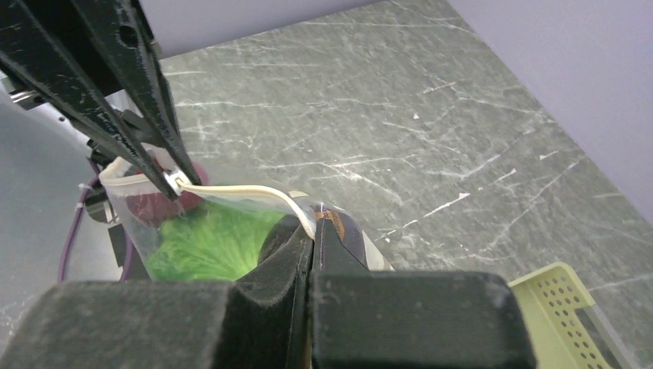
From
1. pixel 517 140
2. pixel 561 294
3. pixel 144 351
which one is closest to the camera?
pixel 144 351

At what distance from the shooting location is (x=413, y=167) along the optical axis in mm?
601

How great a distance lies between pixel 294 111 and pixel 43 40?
20.11 inches

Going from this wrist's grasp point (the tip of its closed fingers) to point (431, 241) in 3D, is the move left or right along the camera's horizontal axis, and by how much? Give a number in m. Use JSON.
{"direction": "right", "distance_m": 0.167}

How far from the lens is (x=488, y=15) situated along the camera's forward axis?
0.740 meters

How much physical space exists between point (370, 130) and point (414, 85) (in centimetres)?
15.3

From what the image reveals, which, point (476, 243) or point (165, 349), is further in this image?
point (476, 243)

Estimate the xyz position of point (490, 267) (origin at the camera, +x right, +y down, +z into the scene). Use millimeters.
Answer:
(252, 135, 533)

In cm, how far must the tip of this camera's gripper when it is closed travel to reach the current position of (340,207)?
40.6

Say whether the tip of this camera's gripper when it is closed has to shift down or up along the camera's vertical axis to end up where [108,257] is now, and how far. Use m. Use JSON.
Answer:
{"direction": "down", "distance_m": 0.090}

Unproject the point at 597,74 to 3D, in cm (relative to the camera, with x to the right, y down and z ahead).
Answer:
(47.2, -19.3, 58.9)

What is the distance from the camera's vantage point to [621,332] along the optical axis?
1.658 feet

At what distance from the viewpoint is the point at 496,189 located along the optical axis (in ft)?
1.957

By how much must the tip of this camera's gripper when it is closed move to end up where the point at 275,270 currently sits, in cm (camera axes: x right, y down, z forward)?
(-0.9, 0.4, -6.4)

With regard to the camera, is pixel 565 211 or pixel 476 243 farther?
pixel 565 211

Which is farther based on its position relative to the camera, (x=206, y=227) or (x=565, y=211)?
(x=565, y=211)

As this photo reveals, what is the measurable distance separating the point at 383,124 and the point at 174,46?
0.455 meters

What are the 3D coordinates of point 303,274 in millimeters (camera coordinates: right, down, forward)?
(-7, 23, 84)

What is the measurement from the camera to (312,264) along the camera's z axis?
94 millimetres

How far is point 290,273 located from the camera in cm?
8.3

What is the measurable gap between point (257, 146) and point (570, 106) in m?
0.610

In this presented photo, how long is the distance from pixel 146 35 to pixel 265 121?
0.441 metres

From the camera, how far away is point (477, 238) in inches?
21.74

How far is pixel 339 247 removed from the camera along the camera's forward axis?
104 mm

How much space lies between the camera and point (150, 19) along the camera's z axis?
61.8 centimetres

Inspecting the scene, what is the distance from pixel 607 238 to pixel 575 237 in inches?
2.37

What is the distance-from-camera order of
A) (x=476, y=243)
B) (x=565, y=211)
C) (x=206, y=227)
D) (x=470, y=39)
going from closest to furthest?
1. (x=206, y=227)
2. (x=476, y=243)
3. (x=565, y=211)
4. (x=470, y=39)
